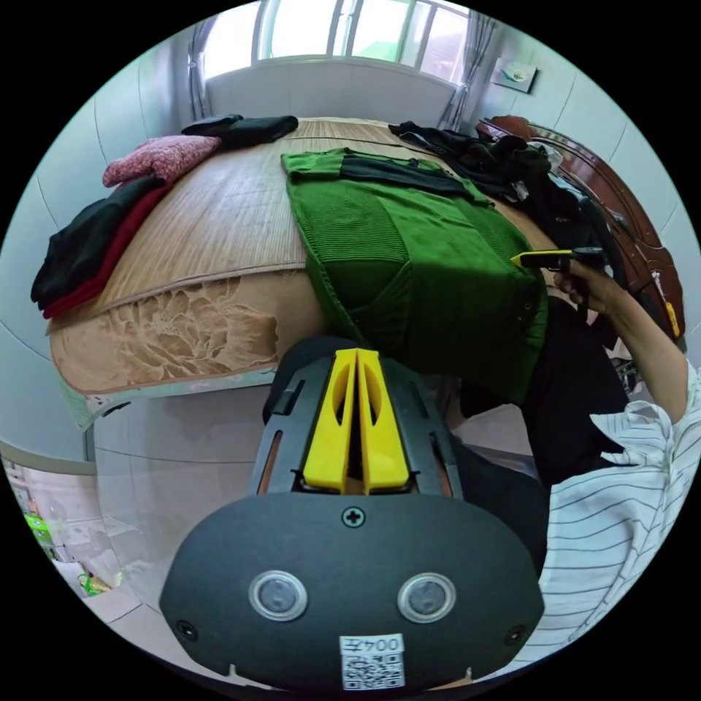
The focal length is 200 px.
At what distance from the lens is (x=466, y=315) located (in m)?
0.426

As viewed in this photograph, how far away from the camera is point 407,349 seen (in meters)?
0.457

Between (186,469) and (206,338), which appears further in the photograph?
(186,469)

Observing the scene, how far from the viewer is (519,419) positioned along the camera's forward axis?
1085mm

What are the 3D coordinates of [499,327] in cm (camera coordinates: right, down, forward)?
(39.2, -8.3, 47.3)

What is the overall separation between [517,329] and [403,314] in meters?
0.370

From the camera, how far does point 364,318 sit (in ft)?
1.252

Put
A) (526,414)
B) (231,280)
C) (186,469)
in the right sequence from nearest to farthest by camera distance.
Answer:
1. (231,280)
2. (526,414)
3. (186,469)

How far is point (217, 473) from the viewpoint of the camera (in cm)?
79.7

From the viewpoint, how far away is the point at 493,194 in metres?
0.689

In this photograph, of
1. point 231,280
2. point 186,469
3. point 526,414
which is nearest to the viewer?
point 231,280

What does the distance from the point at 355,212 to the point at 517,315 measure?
1.646ft

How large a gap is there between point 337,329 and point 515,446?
137.4 cm

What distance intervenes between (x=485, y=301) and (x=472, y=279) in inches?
3.10

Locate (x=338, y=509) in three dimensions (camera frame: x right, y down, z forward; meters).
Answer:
(-0.005, 0.043, 0.050)

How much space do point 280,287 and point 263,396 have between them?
82.2 centimetres

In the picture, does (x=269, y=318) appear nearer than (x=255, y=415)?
Yes

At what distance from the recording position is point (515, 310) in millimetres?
451

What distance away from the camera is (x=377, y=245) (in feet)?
1.136

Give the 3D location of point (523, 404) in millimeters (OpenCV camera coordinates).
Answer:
(480, 132, 458)

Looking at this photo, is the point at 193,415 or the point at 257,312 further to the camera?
the point at 193,415

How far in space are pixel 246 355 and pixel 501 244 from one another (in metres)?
0.713

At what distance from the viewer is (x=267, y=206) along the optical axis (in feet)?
1.300
